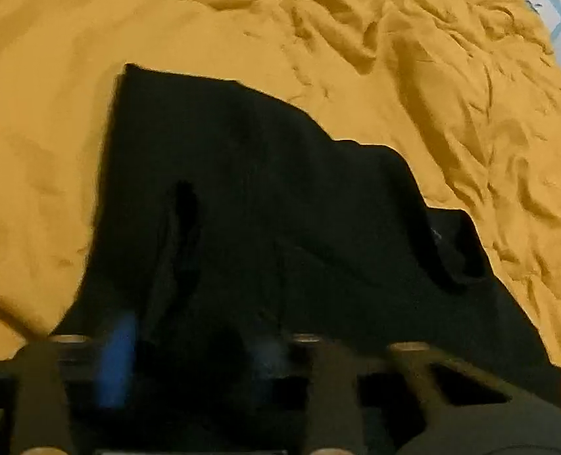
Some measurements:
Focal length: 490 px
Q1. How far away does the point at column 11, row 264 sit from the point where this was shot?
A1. 15.9 centimeters.

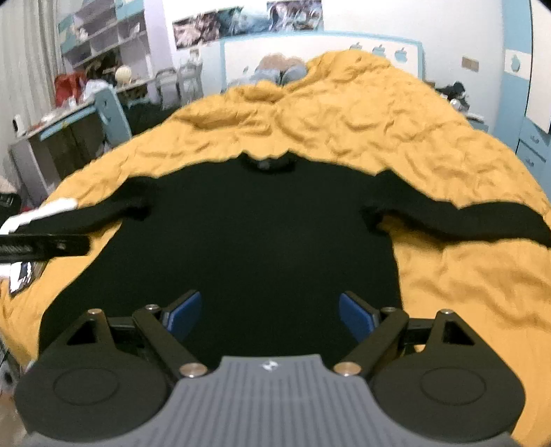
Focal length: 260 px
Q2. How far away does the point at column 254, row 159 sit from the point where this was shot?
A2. 66.6 centimeters.

